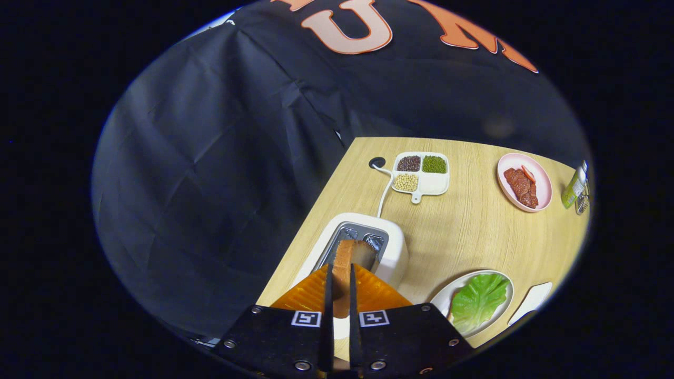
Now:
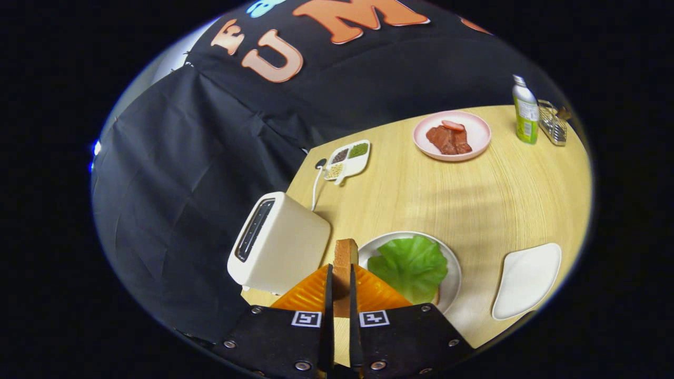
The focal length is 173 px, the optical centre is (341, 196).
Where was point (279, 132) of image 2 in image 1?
[316, 108]
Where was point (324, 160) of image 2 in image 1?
[381, 159]
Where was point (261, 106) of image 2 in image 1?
[303, 74]
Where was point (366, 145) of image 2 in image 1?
[444, 162]
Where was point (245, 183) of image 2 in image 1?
[263, 160]
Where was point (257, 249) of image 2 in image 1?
hidden
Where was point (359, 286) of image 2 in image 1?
on the gripper
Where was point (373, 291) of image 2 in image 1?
on the gripper
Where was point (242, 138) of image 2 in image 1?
[271, 105]
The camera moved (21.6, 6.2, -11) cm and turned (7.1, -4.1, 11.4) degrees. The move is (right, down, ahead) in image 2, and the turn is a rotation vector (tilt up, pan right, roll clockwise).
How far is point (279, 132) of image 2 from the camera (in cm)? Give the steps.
Match in image 1: (316, 108)
Lens distortion: too large to triangulate
Depth ~ 93.0 cm
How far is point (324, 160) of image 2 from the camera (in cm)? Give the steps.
Match in image 1: (381, 159)
Lens distortion: too large to triangulate
Depth ~ 65.0 cm
